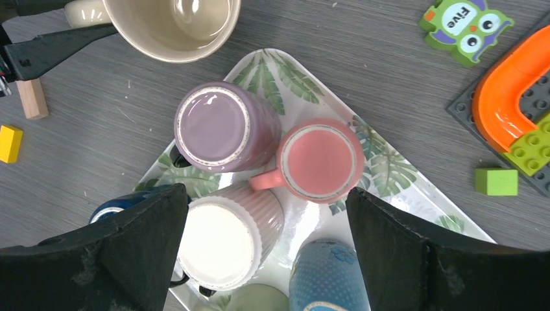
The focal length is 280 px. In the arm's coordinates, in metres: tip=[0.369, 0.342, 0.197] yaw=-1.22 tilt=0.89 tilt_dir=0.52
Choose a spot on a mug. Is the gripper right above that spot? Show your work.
Mug: pixel (318, 171)
Spot straight below the gripper: (286, 182)
Offset right in the image ~ 0.025 m
Offset up in the image ~ 0.009 m
Image right, in the arm's axes = (cos(yaw), sin(yaw)) = (cos(-1.22), sin(-1.22)) = (0.344, -0.939)
Image up, in the arm's axes = (-sin(yaw), cos(yaw)) = (0.939, 0.344)
Move = offset right * image right + offset up * image up = 0.025 * (0.344, -0.939) + 0.009 * (0.939, 0.344) = (0.017, -0.020) m
Goal = tip + move = (0.369, 0.342) + (0.017, -0.020) = (0.386, 0.322) m
Length of the move = sqrt(0.017**2 + (-0.020)**2) = 0.026 m
Lined up (within 0.02 m)? 0.026 >= 0.02, so no
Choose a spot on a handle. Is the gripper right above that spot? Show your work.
Handle: pixel (270, 179)
Spot straight below the gripper: (286, 182)
Offset right in the image ~ -0.017 m
Offset up in the image ~ 0.001 m
Image right, in the arm's axes = (cos(yaw), sin(yaw)) = (cos(-1.22), sin(-1.22)) = (0.344, -0.939)
Image up, in the arm's axes = (-sin(yaw), cos(yaw)) = (0.939, 0.344)
Move = offset right * image right + offset up * image up = -0.017 * (0.344, -0.939) + 0.001 * (0.939, 0.344) = (-0.005, 0.016) m
Goal = tip + move = (0.369, 0.342) + (-0.005, 0.016) = (0.364, 0.358) m
Length of the move = sqrt((-0.005)**2 + 0.016**2) = 0.017 m
Lined up (within 0.02 m)? 0.017 < 0.02, so yes
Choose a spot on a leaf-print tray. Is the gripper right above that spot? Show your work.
Leaf-print tray: pixel (268, 72)
Spot straight below the gripper: (286, 182)
Offset right in the image ~ -0.036 m
Offset up in the image ~ 0.117 m
Image right, in the arm's axes = (cos(yaw), sin(yaw)) = (cos(-1.22), sin(-1.22)) = (0.344, -0.939)
Image up, in the arm's axes = (-sin(yaw), cos(yaw)) = (0.939, 0.344)
Move = offset right * image right + offset up * image up = -0.036 * (0.344, -0.939) + 0.117 * (0.939, 0.344) = (0.097, 0.074) m
Goal = tip + move = (0.369, 0.342) + (0.097, 0.074) = (0.466, 0.416) m
Length of the move = sqrt(0.097**2 + 0.074**2) = 0.122 m
Lined up (within 0.02 m)? 0.122 >= 0.02, so no
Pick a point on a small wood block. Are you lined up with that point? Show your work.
Small wood block: pixel (33, 100)
Spot straight below the gripper: (286, 182)
Offset right in the image ~ -0.365 m
Offset up in the image ~ 0.102 m
Image right, in the arm's axes = (cos(yaw), sin(yaw)) = (cos(-1.22), sin(-1.22)) = (0.344, -0.939)
Image up, in the arm's axes = (-sin(yaw), cos(yaw)) = (0.939, 0.344)
Move = offset right * image right + offset up * image up = -0.365 * (0.344, -0.939) + 0.102 * (0.939, 0.344) = (-0.030, 0.378) m
Goal = tip + move = (0.369, 0.342) + (-0.030, 0.378) = (0.339, 0.720) m
Length of the move = sqrt((-0.030)**2 + 0.378**2) = 0.379 m
Lined up (within 0.02 m)? 0.379 >= 0.02, so no
